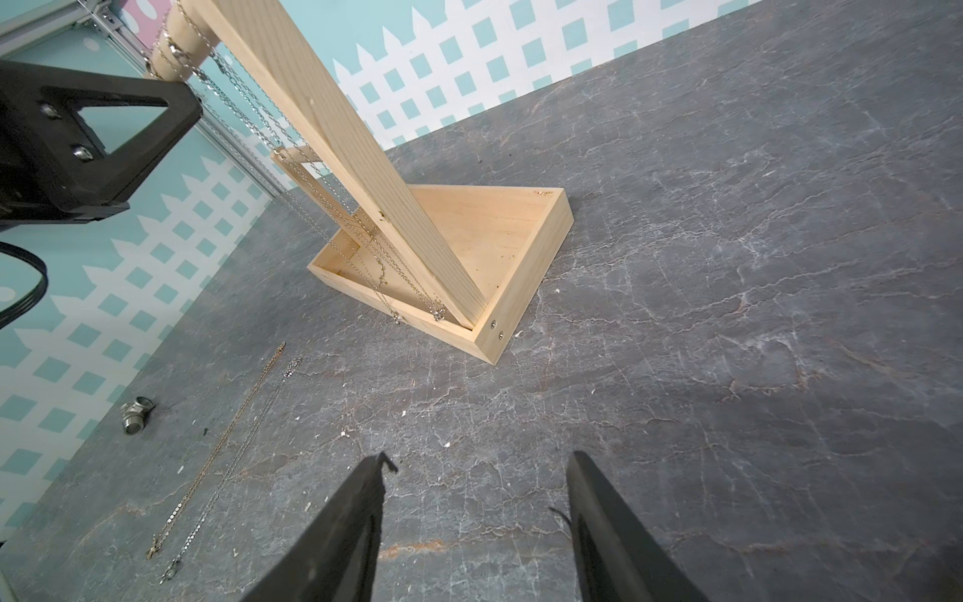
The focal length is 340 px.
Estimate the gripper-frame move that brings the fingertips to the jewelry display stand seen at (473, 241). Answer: Left 0.4 centimetres, down 3.1 centimetres, forward 29.3 centimetres
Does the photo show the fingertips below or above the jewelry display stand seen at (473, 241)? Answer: Below
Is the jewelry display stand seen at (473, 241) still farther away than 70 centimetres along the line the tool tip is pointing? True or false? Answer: False
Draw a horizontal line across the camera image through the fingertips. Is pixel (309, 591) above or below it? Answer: Below
